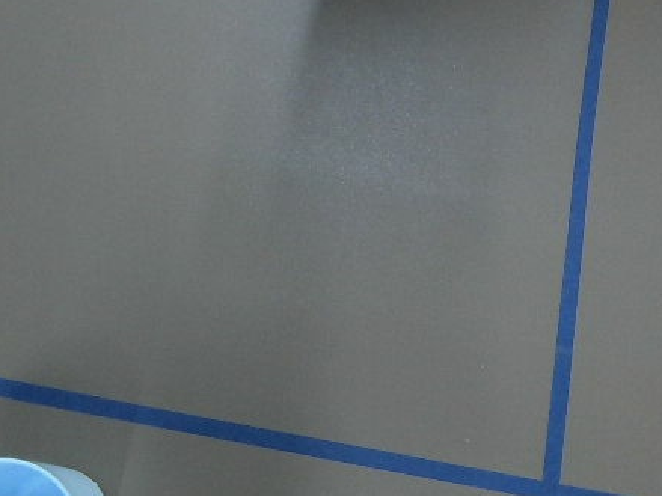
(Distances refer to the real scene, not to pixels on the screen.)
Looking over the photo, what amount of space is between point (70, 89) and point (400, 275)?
236 mm

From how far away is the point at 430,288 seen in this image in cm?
41.5

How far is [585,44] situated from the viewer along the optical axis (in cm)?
45.2

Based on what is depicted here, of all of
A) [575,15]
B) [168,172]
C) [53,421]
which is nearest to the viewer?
[53,421]

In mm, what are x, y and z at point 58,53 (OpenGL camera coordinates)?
(-173, 124, -437)

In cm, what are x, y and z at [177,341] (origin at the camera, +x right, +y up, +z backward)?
(-8.9, -5.4, -40.3)

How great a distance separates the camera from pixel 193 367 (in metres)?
0.401

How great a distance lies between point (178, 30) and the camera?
443 millimetres

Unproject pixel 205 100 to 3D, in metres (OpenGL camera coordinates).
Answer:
(-0.079, 0.093, -0.434)

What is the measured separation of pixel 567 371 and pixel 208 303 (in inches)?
8.38

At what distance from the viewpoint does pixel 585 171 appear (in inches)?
17.08

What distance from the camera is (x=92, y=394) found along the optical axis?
1.298ft

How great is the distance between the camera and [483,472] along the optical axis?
0.395m

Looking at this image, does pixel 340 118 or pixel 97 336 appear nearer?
pixel 97 336

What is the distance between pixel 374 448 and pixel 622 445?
141mm

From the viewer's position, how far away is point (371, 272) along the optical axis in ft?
1.364

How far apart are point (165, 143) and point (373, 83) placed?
136 millimetres

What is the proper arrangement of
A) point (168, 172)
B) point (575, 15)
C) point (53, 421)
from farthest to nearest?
point (575, 15)
point (168, 172)
point (53, 421)

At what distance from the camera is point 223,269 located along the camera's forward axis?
0.413 meters

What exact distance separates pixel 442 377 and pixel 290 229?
124 millimetres

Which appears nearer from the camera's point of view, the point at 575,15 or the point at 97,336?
the point at 97,336

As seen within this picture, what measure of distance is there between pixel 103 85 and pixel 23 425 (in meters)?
0.208
